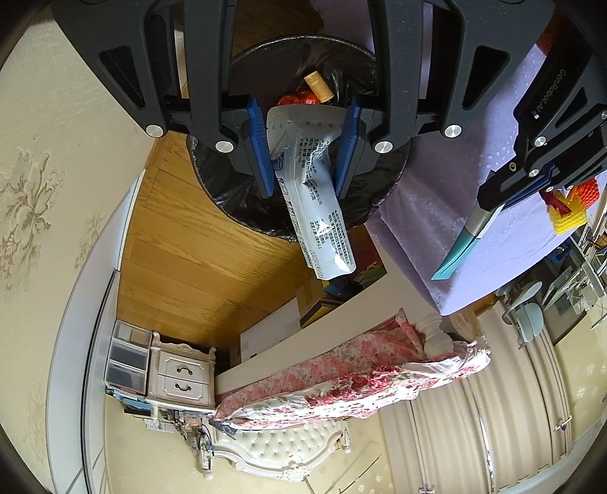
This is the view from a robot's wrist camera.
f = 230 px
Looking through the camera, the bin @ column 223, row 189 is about 28 cm away.
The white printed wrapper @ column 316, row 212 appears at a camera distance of 11 cm.
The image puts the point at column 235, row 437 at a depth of 152 cm.
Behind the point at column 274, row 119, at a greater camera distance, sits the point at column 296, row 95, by 18 cm.
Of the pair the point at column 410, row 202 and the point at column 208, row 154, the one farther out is the point at column 410, row 202.
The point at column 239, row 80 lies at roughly 20 cm from the camera.
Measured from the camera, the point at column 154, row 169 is 67 cm away.
